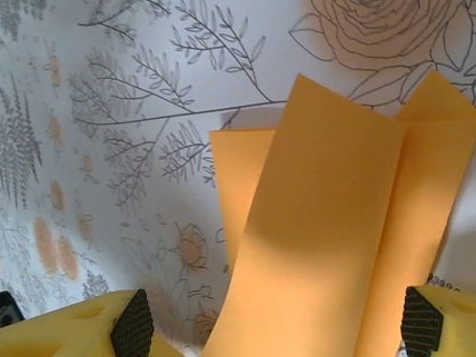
### In the gripper's own frame, what's the up/down move from the current aim to the paper @ 280,347?
1.8cm down

### Estimate the camera's range to the paper @ 280,347.
10.5cm

